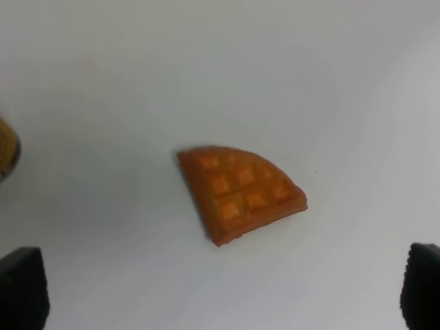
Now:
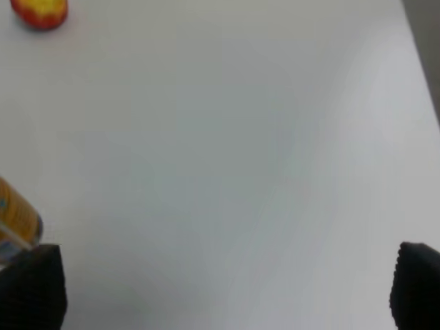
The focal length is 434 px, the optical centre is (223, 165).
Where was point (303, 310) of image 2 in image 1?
[295, 319]
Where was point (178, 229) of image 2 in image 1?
[179, 195]
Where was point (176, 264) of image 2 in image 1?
[167, 235]
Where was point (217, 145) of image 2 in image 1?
[243, 105]
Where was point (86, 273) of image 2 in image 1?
[65, 221]
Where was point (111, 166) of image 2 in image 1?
[117, 100]
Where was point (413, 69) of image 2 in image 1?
out of view
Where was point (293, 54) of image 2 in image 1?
[354, 16]
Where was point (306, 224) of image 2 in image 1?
[320, 224]
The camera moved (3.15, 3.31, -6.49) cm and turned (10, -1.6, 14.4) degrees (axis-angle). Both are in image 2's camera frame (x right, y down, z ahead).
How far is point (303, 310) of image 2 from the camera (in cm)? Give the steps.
In image 1: (295, 319)
Lens distortion: small
With the camera's turn undone = (295, 319) rotated by (-10, 1.6, -14.4) degrees = (363, 384)
Disparity in y = 384 − 310 = 74 px
Pixels from centre = 384 − 165 = 219 px
Depth = (focal length × move down − pixels from centre × move ahead) / disparity = (434 × 3.31 − 219 × (-6.49)) / 74 = (1436.54 − (-1421.31)) / 74 = 2857.85 / 74 = 38.6 cm
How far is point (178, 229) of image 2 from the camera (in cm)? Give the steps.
In image 1: (179, 195)
Lens distortion: small
With the camera's turn undone = (179, 195) rotated by (-10, 1.6, -14.4) degrees = (209, 281)
Disparity in y = 281 − 229 = 52 px
Pixels from centre = 281 − 165 = 116 px
Depth = (focal length × move down − pixels from centre × move ahead) / disparity = (434 × 3.31 − 116 × (-6.49)) / 52 = (1436.54 − (-752.84)) / 52 = 2189.38 / 52 = 42.1 cm
